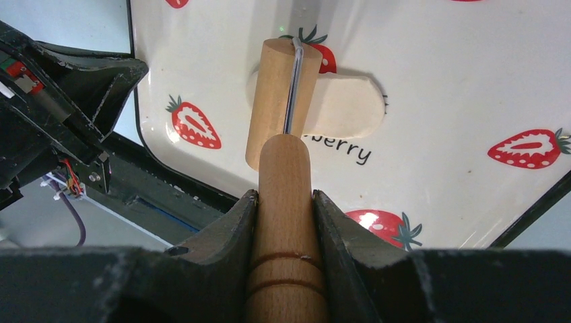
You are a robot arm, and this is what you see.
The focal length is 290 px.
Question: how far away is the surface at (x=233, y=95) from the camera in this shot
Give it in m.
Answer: 0.262 m

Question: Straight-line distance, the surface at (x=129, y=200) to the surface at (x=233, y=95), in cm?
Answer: 25.2 cm

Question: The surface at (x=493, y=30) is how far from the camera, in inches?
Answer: 6.8 in

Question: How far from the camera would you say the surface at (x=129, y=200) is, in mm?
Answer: 406 mm

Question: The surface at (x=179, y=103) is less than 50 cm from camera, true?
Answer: yes

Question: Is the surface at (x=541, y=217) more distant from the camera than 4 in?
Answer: yes

